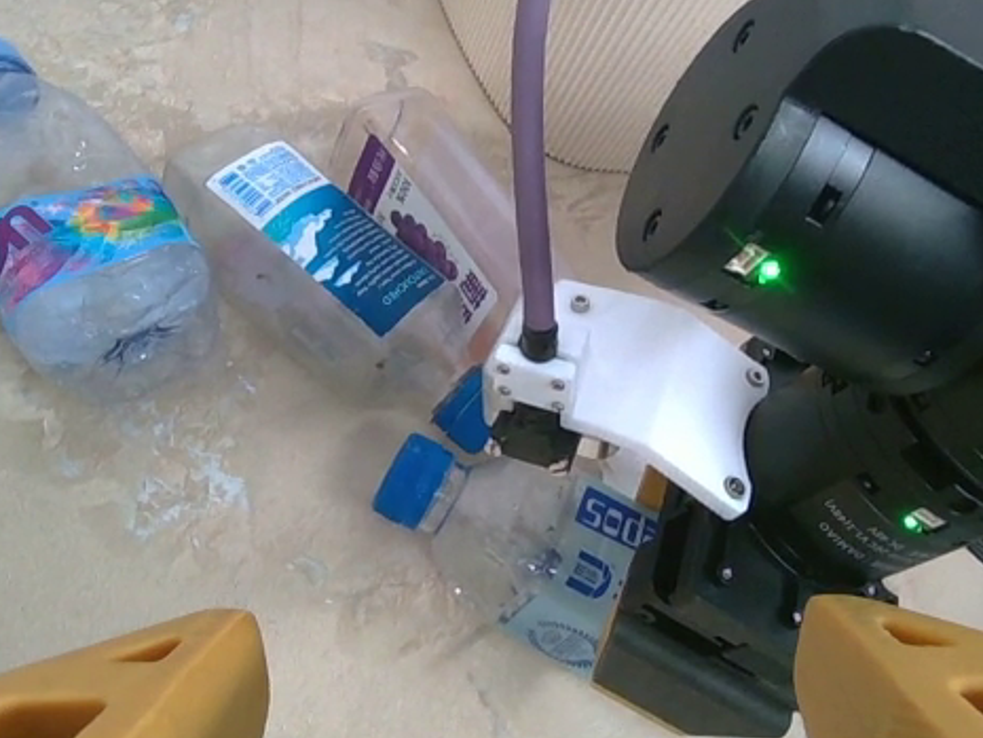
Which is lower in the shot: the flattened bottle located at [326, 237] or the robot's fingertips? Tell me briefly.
The robot's fingertips are lower in the shot.
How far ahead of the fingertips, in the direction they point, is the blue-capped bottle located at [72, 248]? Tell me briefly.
186 millimetres from the fingertips.
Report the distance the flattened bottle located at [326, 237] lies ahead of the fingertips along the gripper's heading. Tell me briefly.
Approximately 226 millimetres.
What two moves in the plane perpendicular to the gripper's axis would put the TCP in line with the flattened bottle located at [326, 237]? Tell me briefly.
Move 75 millimetres left and 31 millimetres down.
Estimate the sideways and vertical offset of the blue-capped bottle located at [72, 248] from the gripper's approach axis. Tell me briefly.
Go 150 millimetres left and 21 millimetres down.
